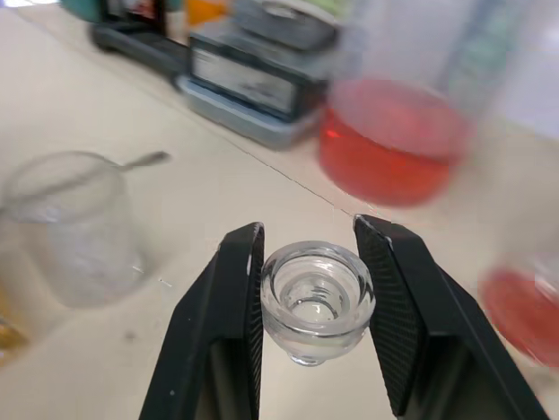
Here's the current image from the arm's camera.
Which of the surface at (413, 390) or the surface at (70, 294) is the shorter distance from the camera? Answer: the surface at (413, 390)
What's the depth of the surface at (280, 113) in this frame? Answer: 41.5 centimeters
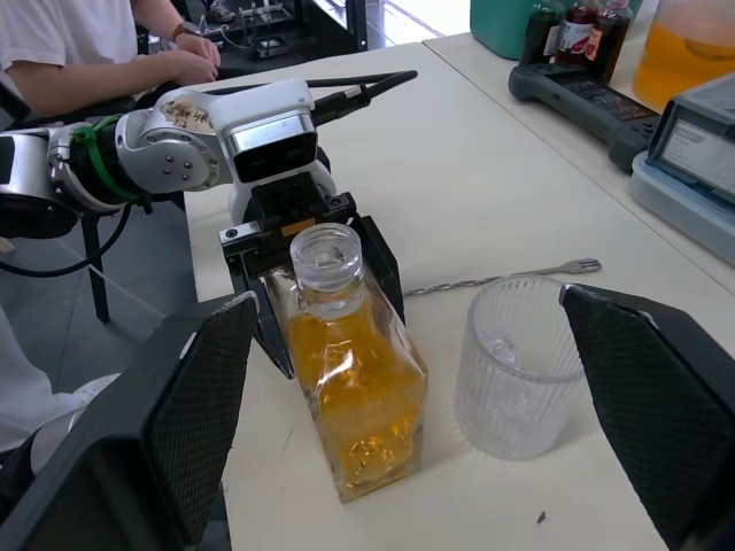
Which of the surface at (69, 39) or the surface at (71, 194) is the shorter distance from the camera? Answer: the surface at (71, 194)
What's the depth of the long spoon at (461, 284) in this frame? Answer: 36.1 centimeters
